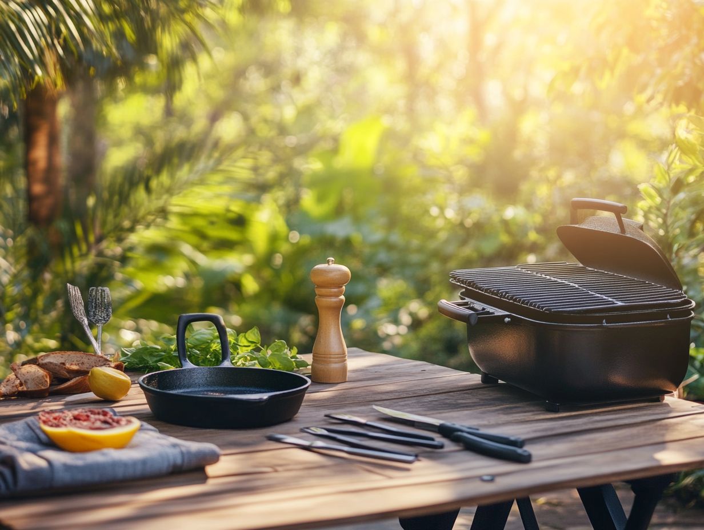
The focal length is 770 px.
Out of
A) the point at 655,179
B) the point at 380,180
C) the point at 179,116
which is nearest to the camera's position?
the point at 655,179

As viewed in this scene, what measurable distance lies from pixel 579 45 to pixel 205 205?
2666 millimetres

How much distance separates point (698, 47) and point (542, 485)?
2621mm

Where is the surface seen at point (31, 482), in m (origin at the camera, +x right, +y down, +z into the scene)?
(-0.54, 0.37, 1.30)

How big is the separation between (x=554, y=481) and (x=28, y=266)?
4129mm

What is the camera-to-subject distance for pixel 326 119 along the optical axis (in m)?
16.8

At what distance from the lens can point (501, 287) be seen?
2.13 meters

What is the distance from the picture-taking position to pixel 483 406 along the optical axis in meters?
2.01

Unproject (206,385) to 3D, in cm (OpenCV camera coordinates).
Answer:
(-37, 31, 197)

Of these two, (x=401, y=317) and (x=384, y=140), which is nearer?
(x=401, y=317)

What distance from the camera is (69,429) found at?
1.44m

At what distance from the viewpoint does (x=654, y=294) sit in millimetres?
2010

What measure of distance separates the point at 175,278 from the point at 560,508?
11.6ft

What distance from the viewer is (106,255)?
16.9ft

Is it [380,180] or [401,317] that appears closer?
[401,317]

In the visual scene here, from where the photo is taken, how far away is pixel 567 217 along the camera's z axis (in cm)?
664

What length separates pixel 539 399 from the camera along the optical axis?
206 cm

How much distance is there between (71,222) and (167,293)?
1068 millimetres

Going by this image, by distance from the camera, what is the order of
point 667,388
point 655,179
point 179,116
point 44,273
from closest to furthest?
point 667,388 → point 655,179 → point 44,273 → point 179,116

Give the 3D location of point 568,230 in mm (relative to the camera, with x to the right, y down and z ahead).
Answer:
(657, -105, 2344)

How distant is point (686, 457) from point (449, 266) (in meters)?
5.45

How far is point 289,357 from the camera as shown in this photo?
228 cm
